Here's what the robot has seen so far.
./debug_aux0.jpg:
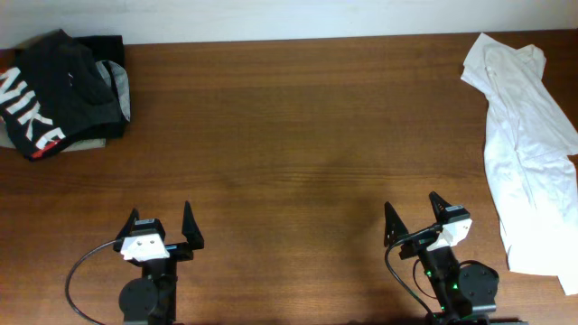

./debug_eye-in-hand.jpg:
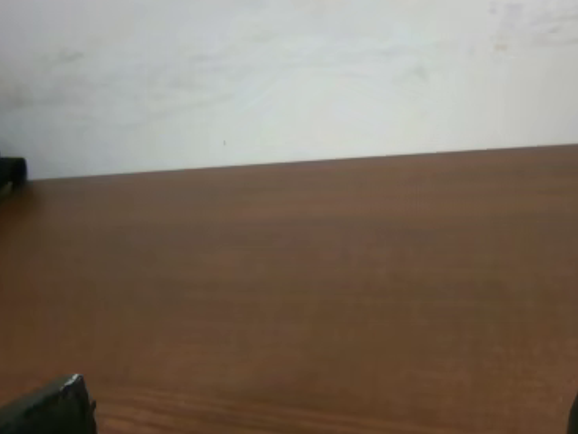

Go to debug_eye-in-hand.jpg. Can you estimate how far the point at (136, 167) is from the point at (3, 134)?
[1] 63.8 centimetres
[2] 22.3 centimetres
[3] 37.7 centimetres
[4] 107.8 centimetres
2
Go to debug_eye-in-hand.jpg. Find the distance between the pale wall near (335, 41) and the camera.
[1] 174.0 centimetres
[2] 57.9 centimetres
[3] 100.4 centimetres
2
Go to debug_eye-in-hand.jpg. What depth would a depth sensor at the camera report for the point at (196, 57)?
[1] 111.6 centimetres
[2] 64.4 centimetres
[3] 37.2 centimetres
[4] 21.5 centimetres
2
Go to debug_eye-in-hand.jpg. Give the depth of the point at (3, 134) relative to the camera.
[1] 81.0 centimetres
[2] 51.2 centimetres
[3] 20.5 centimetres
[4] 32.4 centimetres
1
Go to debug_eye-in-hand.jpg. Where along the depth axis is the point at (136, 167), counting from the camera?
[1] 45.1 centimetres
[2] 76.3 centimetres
2
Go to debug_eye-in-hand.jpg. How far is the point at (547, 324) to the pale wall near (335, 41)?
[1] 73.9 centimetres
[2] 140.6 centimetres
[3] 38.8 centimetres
3
